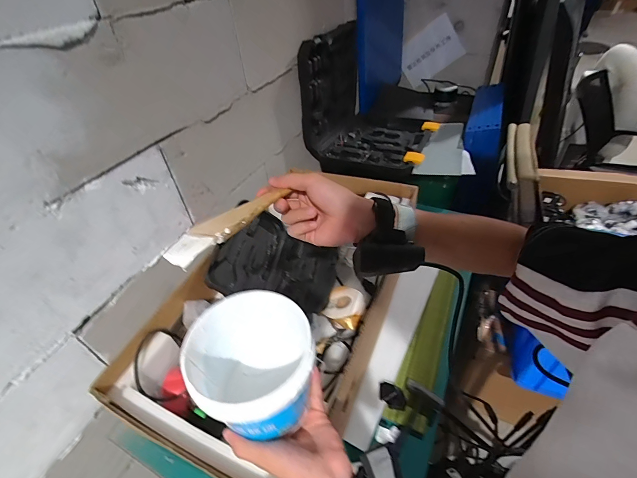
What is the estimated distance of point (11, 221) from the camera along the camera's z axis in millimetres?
446

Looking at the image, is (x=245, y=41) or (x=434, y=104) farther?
(x=434, y=104)

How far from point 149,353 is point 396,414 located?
481 mm

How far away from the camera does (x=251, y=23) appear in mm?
788

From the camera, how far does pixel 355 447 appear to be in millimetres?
608

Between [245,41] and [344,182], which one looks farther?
[344,182]

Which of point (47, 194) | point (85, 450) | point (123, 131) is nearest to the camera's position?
point (47, 194)

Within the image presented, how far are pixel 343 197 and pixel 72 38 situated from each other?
17.66 inches

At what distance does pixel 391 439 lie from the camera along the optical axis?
1.989 ft

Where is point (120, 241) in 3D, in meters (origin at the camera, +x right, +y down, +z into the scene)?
(-0.361, 0.004, 0.600)

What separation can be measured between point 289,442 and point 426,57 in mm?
2038

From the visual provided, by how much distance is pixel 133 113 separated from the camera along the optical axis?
569 millimetres

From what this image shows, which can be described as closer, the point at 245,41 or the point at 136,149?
the point at 136,149

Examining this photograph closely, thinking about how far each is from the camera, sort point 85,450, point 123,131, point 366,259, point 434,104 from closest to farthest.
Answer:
point 366,259, point 123,131, point 85,450, point 434,104

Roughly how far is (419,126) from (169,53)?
3.195 feet

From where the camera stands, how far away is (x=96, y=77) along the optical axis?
500mm

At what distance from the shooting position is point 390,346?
757mm

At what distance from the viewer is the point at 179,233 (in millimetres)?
713

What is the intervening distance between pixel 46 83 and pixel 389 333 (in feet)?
2.50

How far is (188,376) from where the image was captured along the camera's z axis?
0.30 m

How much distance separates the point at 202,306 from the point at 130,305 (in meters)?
0.13

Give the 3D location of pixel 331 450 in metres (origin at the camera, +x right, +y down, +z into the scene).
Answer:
(0.013, 0.218, 0.340)

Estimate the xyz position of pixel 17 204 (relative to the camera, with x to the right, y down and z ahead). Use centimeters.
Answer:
(-41.0, -4.7, 44.8)
